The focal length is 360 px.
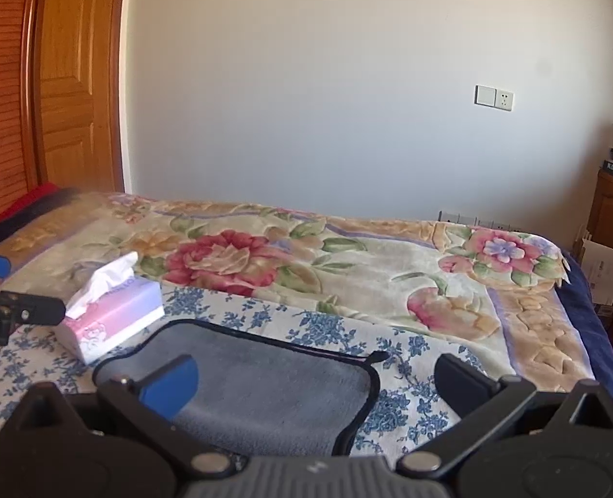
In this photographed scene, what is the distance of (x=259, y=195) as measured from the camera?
1.730 metres

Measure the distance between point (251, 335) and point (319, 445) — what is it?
214 millimetres

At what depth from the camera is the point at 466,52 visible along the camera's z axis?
1220 mm

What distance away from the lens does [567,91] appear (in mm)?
1129

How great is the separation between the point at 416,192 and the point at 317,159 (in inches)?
18.20

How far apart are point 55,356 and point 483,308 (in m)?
0.668

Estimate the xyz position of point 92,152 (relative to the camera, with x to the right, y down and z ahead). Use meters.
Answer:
(-1.116, -0.520, 1.592)

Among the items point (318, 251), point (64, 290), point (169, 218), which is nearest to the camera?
point (64, 290)

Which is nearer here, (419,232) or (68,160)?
(419,232)

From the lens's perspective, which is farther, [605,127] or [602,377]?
[605,127]

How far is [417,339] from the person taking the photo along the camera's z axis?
451mm

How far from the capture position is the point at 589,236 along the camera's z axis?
120.1cm

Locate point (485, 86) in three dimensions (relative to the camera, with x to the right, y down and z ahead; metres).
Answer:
(0.736, -0.689, 1.251)

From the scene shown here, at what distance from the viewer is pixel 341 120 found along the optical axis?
148.5 centimetres

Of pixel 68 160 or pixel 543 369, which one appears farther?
pixel 68 160

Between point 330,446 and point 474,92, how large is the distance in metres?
1.469

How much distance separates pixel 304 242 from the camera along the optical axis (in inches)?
31.03

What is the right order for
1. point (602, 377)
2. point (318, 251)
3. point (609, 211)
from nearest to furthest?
point (602, 377), point (318, 251), point (609, 211)

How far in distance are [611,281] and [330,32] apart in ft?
4.982

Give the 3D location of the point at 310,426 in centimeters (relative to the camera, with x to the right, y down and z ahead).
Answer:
(0.3, 16.2, 30.0)

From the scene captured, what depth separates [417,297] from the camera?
58.9cm

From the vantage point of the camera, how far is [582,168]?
48.10 inches

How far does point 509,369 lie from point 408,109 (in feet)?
4.086
